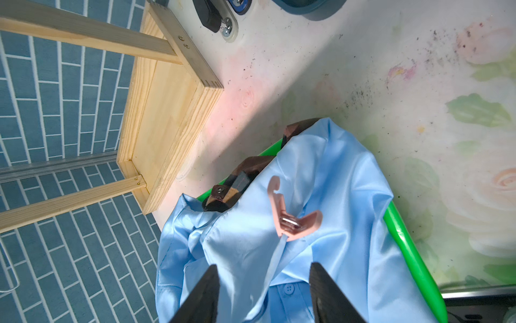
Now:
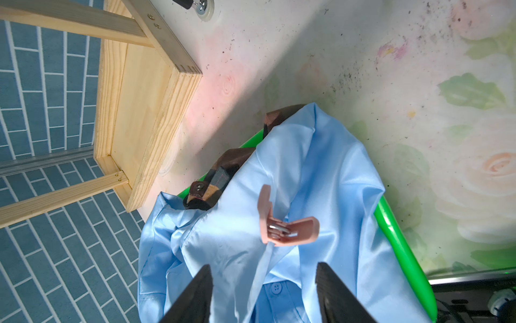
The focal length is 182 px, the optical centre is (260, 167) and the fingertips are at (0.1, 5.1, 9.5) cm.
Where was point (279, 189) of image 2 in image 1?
[295, 191]
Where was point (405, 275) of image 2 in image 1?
[415, 281]
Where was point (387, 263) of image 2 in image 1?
[397, 267]
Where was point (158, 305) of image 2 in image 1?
[174, 298]
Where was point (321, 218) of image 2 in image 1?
[333, 218]
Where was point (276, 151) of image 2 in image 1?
[294, 158]
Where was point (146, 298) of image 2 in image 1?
[164, 289]
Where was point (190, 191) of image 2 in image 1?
[212, 193]
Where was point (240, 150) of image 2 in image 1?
[259, 158]
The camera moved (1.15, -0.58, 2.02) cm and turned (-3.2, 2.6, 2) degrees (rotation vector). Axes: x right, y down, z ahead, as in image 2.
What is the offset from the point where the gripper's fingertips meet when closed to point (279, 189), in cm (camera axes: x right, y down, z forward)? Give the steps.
In image 1: (295, 191)
Lens distortion: small
With the camera's turn undone = (295, 191) rotated by (3.2, -2.6, -2) degrees = (287, 180)
Disparity in y = 180 - 189 = -9 px, too small to triangulate
Estimated depth ≈ 14.0 cm
Right of the camera = (x - centre x) · depth / focal length = (279 - 260) · 14.0 / 182 = 1.5 cm
Down from the camera = (y - centre y) · depth / focal length = (189 - 167) · 14.0 / 182 = 1.7 cm
Offset = (right, down, depth) - fingertips = (1.5, 1.7, 14.0) - (0.1, 5.1, 9.5) = (1.4, -3.4, 4.5) cm
Would the fingertips close on that exact spot? no
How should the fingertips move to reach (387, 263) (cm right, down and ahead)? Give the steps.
In image 1: (397, 267)
Lens distortion: small
With the camera's turn undone = (397, 267) rotated by (3.2, -2.6, -2) degrees = (384, 247)
Disparity in y = 247 - 263 = -16 px
Pixels from centre = 247 - 167 = 80 px
Depth = (focal length · move down - pixels from centre · move ahead) / disparity = (182 · (-0.58) - 80 · 2.02) / (-16) = (-105.56 - 161.6) / (-16) = -267.16 / (-16) = 16.7 cm
Right of the camera ≈ 11.7 cm
Down from the camera ≈ 8.3 cm
Offset = (right, down, depth) - fingertips = (11.7, 8.3, 16.7) - (0.1, 5.1, 9.5) = (11.6, 3.2, 7.2) cm
Would the fingertips close on that exact spot? no
